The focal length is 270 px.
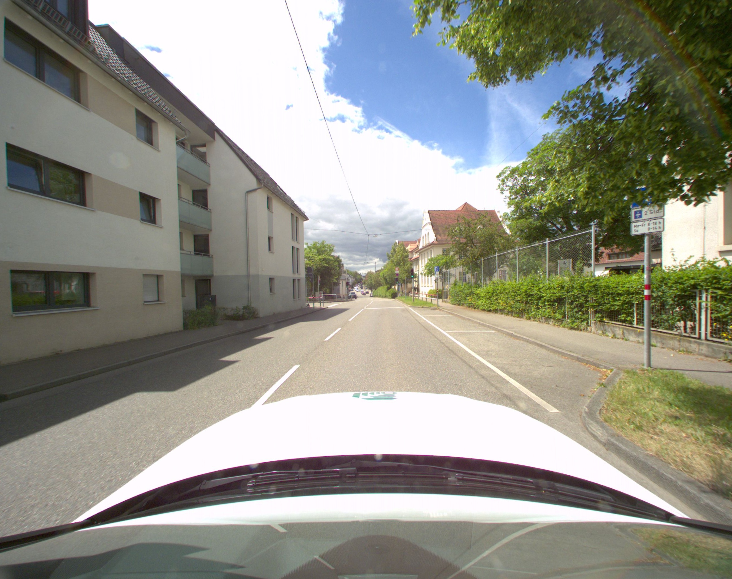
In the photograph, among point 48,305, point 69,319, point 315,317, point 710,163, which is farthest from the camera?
point 315,317

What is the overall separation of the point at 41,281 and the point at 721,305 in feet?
53.2

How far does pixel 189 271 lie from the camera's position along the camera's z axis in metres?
15.3

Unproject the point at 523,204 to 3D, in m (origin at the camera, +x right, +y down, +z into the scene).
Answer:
(1.93, -1.04, 3.47)

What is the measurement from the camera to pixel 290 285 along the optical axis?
902 inches

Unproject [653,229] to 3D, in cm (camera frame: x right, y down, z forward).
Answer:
(477, -97, 462)

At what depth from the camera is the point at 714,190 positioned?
105 inches

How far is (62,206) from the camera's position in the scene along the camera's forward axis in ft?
23.7

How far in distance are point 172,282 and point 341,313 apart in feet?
37.9

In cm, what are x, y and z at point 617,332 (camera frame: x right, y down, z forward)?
(654, 116, 727)

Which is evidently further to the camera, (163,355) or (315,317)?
(315,317)

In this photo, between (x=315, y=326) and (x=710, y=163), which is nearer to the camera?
(x=710, y=163)

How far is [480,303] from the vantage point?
673 inches

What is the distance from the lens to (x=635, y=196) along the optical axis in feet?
8.80

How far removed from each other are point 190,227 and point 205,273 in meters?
2.78

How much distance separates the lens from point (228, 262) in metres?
17.3

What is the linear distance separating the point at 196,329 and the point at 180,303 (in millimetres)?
1214

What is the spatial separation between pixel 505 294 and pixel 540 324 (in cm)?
394

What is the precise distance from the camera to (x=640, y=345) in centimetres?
639

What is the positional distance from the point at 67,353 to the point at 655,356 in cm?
1359

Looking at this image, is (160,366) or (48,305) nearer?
(160,366)

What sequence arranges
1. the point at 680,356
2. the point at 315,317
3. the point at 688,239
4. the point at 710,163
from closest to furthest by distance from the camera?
the point at 710,163 < the point at 680,356 < the point at 688,239 < the point at 315,317

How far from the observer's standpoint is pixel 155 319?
10.0 metres
